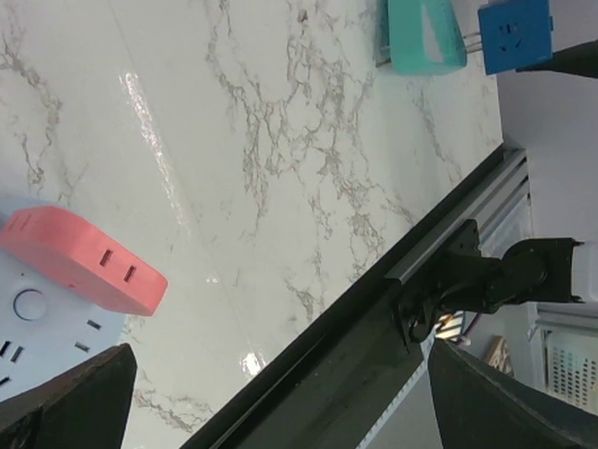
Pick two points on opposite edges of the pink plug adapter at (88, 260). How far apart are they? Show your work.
Actual size ≈ 7.0 cm
Opposite edges: (12, 215), (158, 303)
Apparent size = √((158 - 12)² + (303 - 215)²) = 170 px
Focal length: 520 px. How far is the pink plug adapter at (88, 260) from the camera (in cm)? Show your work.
Distance = focal length · actual size / apparent size = 520 · 7.0 / 170 = 21.4 cm
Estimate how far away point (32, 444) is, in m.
0.089
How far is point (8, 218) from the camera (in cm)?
23.2
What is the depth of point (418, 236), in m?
0.588
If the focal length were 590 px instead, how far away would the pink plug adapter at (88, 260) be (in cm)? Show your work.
Distance = focal length · actual size / apparent size = 590 · 7.0 / 170 = 24.3 cm
